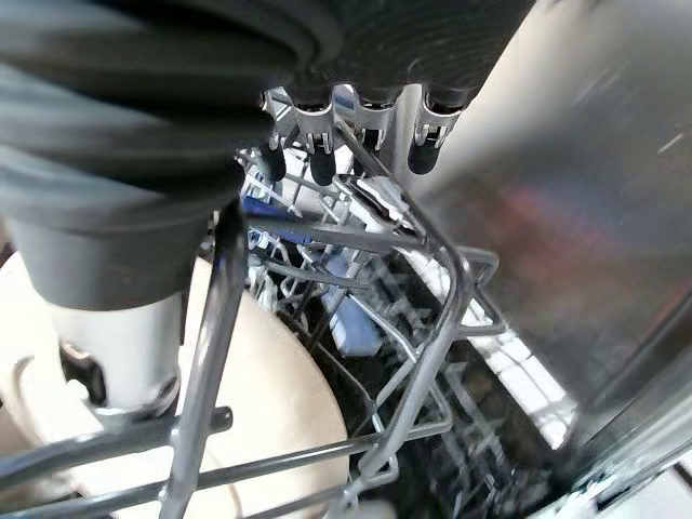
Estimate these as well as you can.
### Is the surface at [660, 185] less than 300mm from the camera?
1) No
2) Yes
2)

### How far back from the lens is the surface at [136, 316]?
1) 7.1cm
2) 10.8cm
1)

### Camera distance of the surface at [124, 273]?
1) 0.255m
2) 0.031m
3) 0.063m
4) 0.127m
3)

